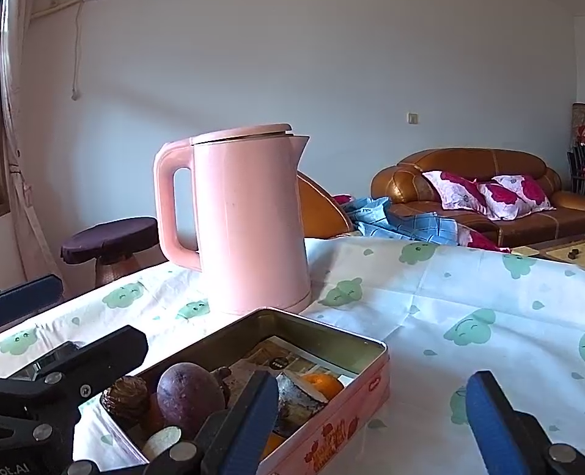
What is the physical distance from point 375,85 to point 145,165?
5.796 feet

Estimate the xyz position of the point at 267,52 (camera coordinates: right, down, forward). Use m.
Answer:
(-0.228, -1.297, 2.421)

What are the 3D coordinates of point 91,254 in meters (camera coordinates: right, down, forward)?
(-1.079, 0.057, 1.792)

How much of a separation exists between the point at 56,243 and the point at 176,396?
252.9 cm

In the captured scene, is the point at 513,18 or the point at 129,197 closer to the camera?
the point at 129,197

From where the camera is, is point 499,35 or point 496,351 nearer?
point 496,351

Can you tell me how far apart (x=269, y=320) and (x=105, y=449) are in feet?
0.680

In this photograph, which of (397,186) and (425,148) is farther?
(425,148)

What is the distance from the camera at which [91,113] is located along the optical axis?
214.2 cm

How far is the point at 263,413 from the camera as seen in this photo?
3.72 inches

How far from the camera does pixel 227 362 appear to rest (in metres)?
0.349

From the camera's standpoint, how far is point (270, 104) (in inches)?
98.98

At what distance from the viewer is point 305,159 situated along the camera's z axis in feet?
8.774

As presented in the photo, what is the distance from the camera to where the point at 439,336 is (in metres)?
0.366

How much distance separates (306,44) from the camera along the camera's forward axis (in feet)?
8.158

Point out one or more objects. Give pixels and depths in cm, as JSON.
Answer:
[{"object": "tin", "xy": [317, 446], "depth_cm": 21.4}]

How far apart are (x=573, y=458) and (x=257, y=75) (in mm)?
2684

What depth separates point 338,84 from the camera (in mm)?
2624
